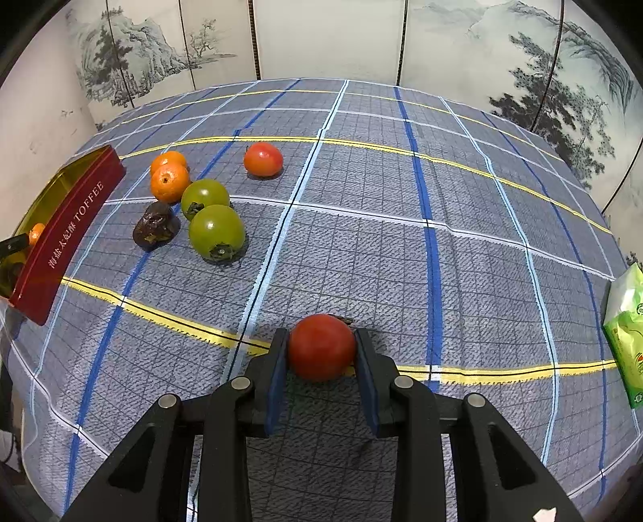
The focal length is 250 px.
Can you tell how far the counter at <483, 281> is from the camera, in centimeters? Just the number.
14.5
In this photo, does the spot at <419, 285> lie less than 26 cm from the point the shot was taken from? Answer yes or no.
Yes.
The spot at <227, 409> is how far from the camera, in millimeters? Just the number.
60
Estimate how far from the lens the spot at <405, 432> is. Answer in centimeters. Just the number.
5.4
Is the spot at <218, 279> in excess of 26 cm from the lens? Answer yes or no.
No.
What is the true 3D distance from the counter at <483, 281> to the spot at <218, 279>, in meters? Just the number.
0.178
